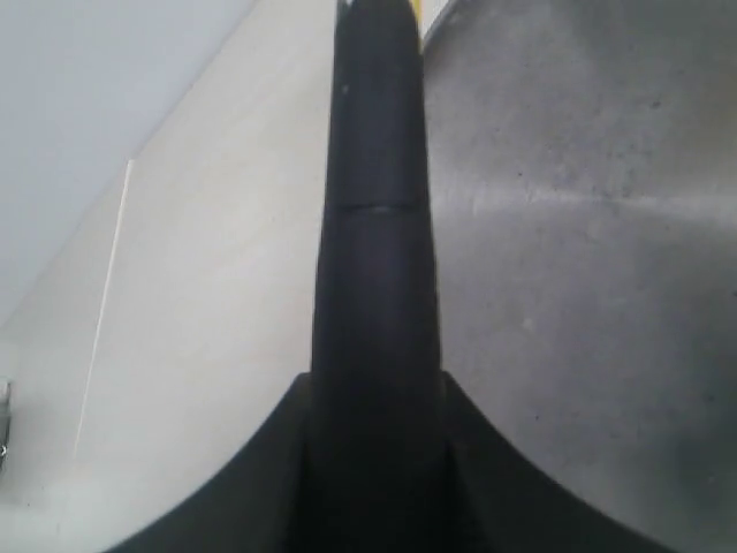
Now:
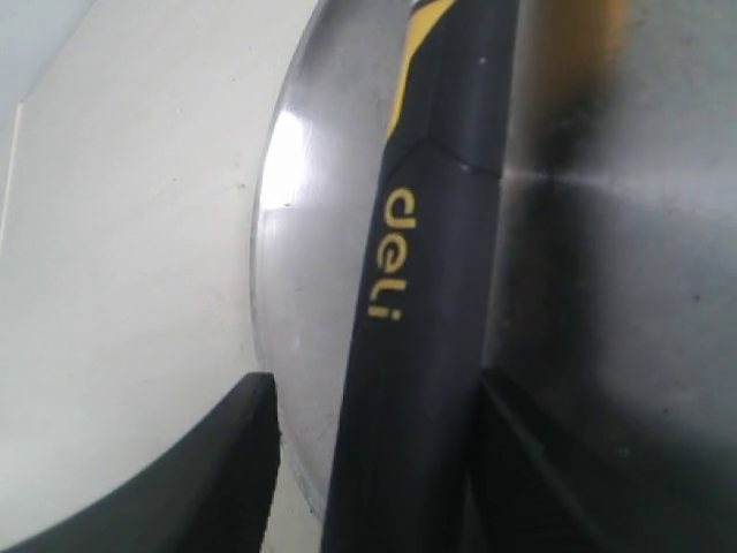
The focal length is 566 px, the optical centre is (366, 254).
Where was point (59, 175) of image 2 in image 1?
[167, 221]
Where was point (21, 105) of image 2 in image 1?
[133, 162]
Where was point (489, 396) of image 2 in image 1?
on the gripper
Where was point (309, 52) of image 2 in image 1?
hidden
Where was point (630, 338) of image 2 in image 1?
[679, 328]
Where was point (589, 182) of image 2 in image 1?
[641, 202]
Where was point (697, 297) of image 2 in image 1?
[734, 291]
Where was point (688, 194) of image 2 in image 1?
[724, 207]
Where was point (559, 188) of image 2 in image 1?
[615, 208]
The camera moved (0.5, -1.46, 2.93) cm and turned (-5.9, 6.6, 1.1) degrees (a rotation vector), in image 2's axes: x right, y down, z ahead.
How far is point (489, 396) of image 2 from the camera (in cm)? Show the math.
Match in image 1: it moves with the camera, so can't triangulate
Depth by eye ≈ 10.2 cm
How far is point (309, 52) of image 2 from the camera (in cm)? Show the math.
Match in image 1: hidden, so can't triangulate
Depth by eye ≈ 18.2 cm
